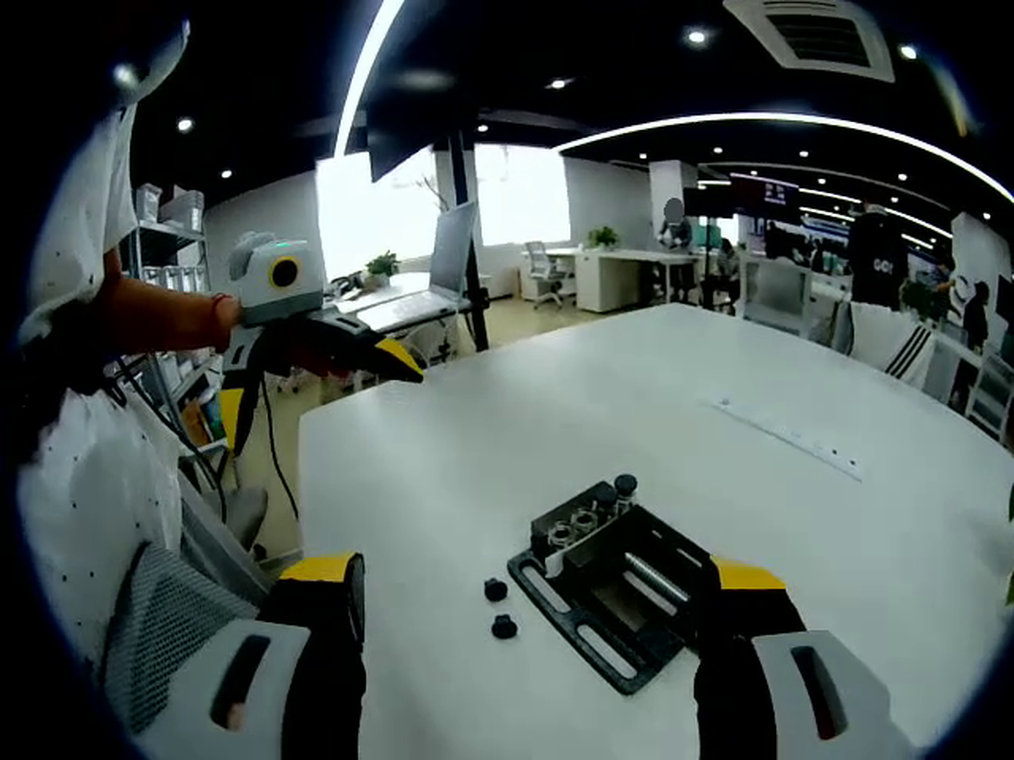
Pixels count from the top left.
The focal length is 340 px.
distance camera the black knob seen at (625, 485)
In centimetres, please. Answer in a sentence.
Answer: Along the camera's viewing axis, the black knob seen at (625, 485) is 25.1 cm out.
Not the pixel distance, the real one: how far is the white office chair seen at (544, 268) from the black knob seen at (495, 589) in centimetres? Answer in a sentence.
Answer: The real-world distance between the white office chair seen at (544, 268) and the black knob seen at (495, 589) is approximately 446.7 cm.
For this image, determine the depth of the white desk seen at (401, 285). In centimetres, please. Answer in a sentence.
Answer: The white desk seen at (401, 285) lies at roughly 249.3 cm from the camera.
